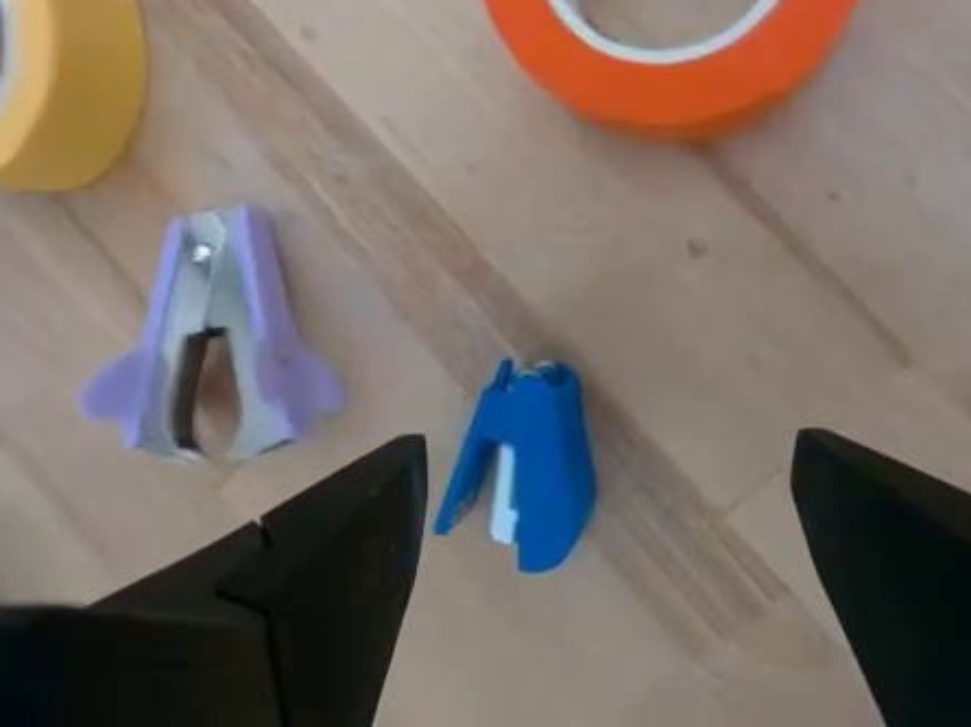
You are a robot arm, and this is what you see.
(1) In the camera image, which one lacks the other on its left side: the blue stapler or the lilac staple remover?
Solution: The lilac staple remover
(2) After flipping this image so left swaps with right, is the lilac staple remover on the left or right?
Solution: Right
